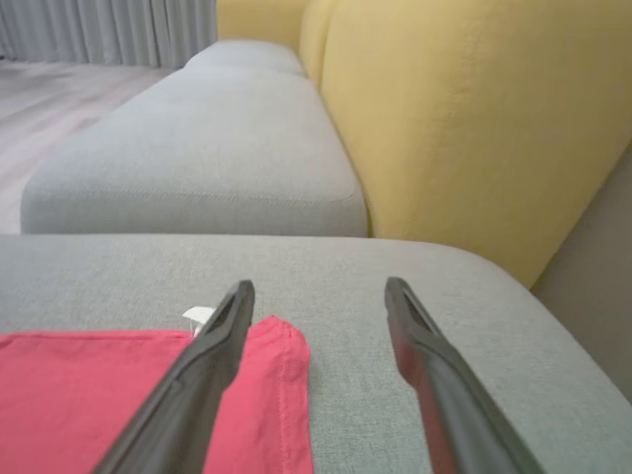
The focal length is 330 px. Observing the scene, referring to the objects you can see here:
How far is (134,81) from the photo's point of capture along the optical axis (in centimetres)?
249.0

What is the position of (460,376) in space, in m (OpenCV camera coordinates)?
(0.031, 0.030, 0.067)

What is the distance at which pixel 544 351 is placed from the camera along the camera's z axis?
0.262m

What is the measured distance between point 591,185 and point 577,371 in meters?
0.326

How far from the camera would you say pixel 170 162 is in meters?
0.524

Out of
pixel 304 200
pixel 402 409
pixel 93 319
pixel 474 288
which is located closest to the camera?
pixel 402 409

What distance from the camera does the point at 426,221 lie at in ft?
1.593

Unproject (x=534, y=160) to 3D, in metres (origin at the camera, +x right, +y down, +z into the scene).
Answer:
(0.284, -0.099, 0.427)

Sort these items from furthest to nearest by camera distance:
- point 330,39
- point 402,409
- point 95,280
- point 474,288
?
point 330,39, point 474,288, point 95,280, point 402,409

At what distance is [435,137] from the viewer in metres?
0.432

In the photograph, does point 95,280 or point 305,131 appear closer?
point 95,280

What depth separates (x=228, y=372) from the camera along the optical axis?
7.9 cm

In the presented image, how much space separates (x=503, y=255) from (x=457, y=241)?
89mm

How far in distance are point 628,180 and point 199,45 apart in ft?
11.004

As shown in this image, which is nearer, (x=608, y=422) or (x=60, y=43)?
(x=608, y=422)

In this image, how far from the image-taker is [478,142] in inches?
16.35

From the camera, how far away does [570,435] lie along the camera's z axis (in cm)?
19.8

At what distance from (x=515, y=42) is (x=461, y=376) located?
1.392ft

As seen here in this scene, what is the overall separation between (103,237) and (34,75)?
306.7 centimetres

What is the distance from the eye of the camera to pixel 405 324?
84 mm

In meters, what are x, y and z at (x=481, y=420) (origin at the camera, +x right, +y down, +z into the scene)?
(0.032, 0.035, 0.059)

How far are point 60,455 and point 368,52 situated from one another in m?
0.764

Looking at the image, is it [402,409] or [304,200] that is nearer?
[402,409]
